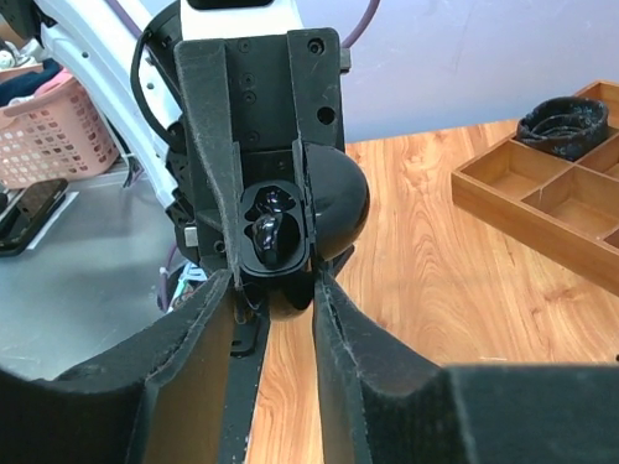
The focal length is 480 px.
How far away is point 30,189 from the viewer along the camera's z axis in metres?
0.820

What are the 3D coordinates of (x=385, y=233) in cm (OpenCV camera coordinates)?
(9.0, 0.1, 57.4)

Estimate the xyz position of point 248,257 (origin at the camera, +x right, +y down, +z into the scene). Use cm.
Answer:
(-1.7, 0.7, 13.2)

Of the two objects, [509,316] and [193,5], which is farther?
[509,316]

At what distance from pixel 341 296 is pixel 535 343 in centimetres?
36.9

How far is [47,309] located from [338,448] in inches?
24.84

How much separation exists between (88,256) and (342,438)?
2.236ft

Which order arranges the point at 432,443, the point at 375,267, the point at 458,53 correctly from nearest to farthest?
the point at 432,443 → the point at 375,267 → the point at 458,53

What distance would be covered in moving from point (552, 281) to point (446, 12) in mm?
378

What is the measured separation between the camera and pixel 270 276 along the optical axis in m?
0.128

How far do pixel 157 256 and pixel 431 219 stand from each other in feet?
1.165

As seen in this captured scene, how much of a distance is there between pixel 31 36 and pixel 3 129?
452 mm

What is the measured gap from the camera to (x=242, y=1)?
22.1 centimetres

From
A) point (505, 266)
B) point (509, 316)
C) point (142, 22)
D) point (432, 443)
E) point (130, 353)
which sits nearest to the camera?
point (432, 443)

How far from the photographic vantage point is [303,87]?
19.8 cm

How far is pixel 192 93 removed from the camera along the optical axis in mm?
195

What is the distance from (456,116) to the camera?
728mm

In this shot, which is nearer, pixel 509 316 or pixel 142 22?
pixel 142 22

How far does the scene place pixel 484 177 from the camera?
0.573 metres

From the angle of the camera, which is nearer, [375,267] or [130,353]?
[130,353]

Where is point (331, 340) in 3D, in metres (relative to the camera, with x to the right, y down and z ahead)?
(0.004, 0.021, 0.093)

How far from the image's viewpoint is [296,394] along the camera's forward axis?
441 mm

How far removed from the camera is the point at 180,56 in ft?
0.649
